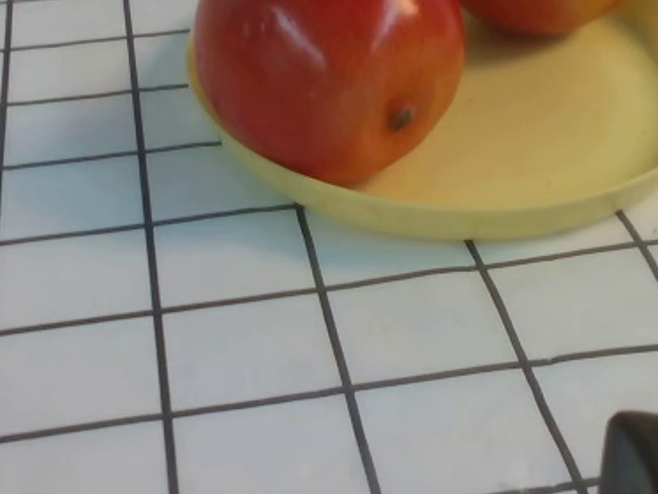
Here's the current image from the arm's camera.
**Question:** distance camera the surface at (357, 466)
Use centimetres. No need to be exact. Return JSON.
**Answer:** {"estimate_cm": 25}

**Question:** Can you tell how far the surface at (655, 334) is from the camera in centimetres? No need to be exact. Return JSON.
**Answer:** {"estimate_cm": 28}

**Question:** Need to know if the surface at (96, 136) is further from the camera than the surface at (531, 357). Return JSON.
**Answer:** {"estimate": true}

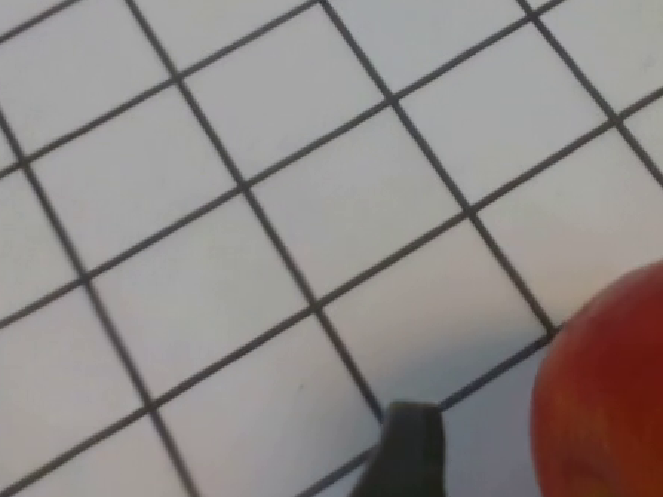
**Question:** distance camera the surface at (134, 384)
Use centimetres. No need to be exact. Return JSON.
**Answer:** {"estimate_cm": 22}

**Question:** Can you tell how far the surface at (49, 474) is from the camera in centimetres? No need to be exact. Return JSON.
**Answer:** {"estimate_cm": 22}

